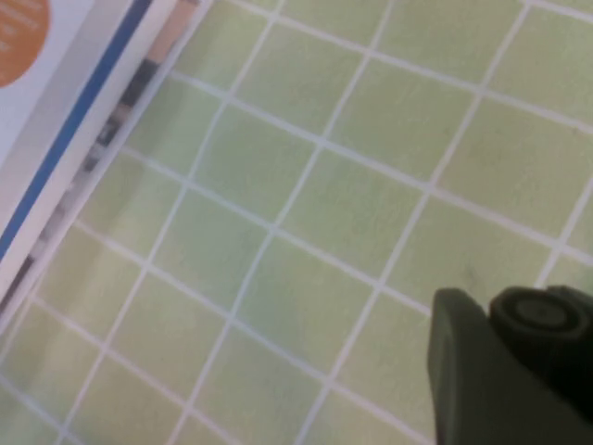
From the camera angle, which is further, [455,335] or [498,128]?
[498,128]

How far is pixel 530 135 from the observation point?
0.207 meters

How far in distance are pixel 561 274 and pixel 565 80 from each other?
2.82 inches

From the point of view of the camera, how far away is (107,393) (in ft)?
0.811

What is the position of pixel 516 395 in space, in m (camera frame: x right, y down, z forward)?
(0.029, 0.022, 0.073)

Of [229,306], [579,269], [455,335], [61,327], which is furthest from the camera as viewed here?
[61,327]

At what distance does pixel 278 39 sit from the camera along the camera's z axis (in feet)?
0.818

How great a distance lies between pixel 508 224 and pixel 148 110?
16.7cm

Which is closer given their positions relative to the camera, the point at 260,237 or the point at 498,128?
the point at 498,128

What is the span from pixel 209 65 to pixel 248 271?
0.098 m

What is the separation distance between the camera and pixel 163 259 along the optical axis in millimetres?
250

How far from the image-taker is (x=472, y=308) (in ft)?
0.336

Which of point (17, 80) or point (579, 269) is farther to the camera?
point (17, 80)

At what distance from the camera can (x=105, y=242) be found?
0.262 metres

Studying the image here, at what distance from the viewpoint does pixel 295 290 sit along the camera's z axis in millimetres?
228

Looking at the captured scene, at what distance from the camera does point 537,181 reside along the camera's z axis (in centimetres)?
20.4

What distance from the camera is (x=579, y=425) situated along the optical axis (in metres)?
0.065

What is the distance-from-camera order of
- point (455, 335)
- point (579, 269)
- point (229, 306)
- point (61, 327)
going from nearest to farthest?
1. point (455, 335)
2. point (579, 269)
3. point (229, 306)
4. point (61, 327)

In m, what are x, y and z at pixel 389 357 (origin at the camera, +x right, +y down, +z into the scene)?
(0.038, 0.048, 0.210)

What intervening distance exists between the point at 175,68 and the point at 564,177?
17.4 cm

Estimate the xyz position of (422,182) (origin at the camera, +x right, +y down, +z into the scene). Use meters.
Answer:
(0.052, -0.018, 0.217)

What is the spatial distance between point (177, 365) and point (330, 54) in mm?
148

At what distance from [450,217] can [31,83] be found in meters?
0.184
